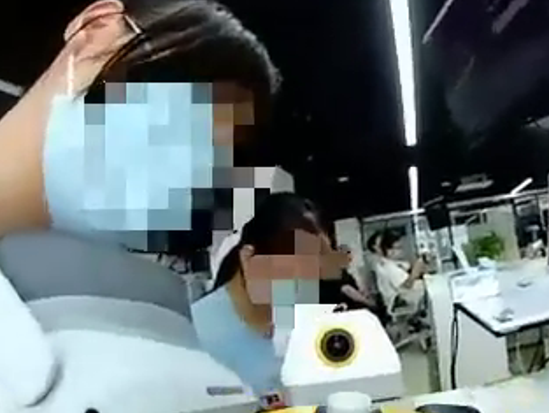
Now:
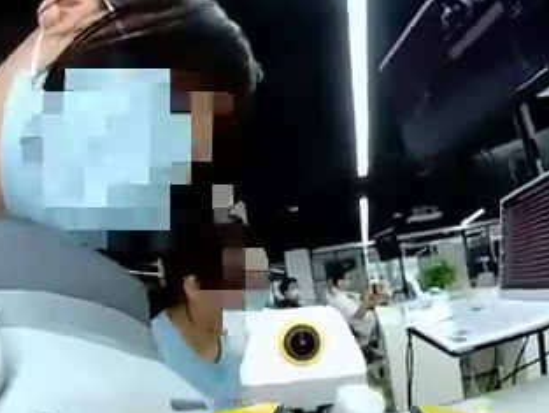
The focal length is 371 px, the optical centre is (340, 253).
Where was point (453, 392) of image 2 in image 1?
[497, 368]
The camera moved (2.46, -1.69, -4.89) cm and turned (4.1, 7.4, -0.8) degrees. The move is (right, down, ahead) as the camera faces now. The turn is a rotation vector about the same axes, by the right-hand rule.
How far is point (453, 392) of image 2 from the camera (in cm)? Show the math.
Match in image 1: (497, 368)
Lens distortion: too large to triangulate
Estimated depth ≈ 238.9 cm
